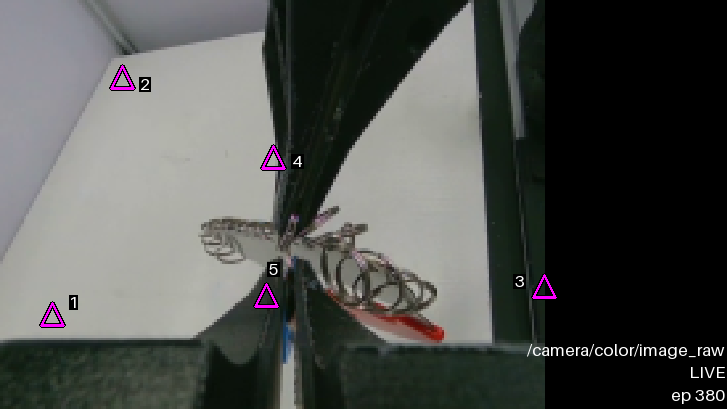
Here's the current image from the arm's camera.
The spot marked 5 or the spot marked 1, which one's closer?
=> the spot marked 5
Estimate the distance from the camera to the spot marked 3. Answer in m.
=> approx. 0.364 m
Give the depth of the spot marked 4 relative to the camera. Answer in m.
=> approx. 0.571 m
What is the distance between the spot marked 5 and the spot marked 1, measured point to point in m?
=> approx. 0.552 m
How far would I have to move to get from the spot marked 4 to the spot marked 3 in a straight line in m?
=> approx. 0.357 m
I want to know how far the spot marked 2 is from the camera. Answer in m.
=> approx. 0.818 m
